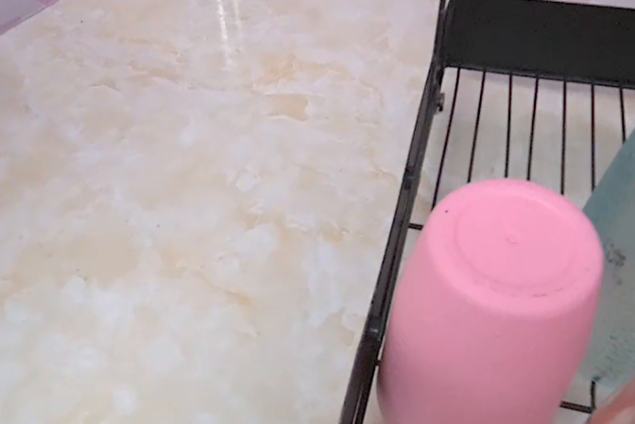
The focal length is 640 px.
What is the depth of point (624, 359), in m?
0.280
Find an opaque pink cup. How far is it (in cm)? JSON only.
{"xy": [497, 289], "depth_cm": 20.6}
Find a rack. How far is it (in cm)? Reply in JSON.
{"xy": [547, 76], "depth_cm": 43.2}
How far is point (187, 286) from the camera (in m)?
0.382
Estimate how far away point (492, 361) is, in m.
0.217
